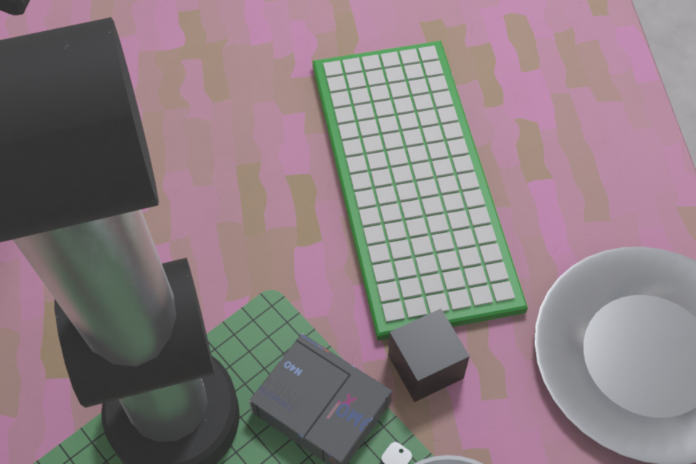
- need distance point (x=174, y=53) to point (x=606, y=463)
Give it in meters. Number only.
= 0.564
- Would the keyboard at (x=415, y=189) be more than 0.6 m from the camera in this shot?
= yes
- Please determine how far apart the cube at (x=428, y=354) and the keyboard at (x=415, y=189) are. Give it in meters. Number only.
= 0.178
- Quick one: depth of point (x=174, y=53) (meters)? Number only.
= 1.001
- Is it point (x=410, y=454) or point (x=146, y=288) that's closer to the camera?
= point (x=146, y=288)
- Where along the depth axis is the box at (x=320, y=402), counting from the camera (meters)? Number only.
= 0.785
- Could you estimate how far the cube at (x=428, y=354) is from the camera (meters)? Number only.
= 0.785
